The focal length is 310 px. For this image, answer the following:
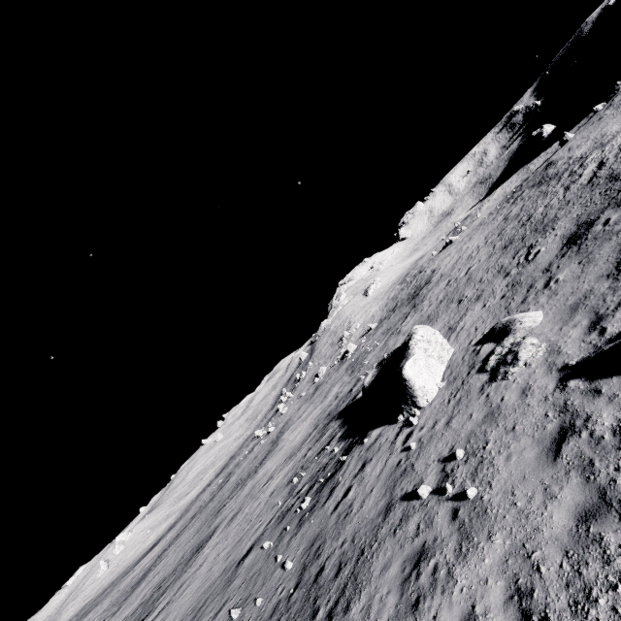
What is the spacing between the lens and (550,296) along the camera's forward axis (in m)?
12.2

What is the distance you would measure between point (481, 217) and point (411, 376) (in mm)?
53871

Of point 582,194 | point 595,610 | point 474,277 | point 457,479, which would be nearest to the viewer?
point 595,610

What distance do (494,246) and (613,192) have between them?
12.2 meters

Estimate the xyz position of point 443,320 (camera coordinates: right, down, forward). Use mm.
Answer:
(9977, 762, 23219)

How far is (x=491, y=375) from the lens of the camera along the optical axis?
35.7 ft

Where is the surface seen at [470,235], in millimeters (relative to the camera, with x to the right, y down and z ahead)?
(24996, -11776, 48625)

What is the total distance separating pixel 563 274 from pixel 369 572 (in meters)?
13.2

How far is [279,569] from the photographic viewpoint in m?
11.8

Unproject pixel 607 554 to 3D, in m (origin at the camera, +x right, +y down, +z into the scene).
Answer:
(4.22, 3.47, 4.41)

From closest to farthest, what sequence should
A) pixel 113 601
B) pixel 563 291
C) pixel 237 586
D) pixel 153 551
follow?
pixel 563 291
pixel 237 586
pixel 113 601
pixel 153 551

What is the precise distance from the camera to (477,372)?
11.9 m

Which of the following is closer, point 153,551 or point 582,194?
point 582,194

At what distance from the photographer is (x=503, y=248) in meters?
25.1

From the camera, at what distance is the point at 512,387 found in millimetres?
9305

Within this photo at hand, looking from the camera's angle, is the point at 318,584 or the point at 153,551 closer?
the point at 318,584

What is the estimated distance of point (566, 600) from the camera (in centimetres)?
437

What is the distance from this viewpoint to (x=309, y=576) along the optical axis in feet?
32.3

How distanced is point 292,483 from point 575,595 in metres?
17.7

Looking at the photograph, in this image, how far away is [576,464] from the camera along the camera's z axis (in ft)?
19.1

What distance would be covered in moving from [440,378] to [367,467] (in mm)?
5078

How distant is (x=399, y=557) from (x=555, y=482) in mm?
4006

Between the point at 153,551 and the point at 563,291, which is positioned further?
the point at 153,551
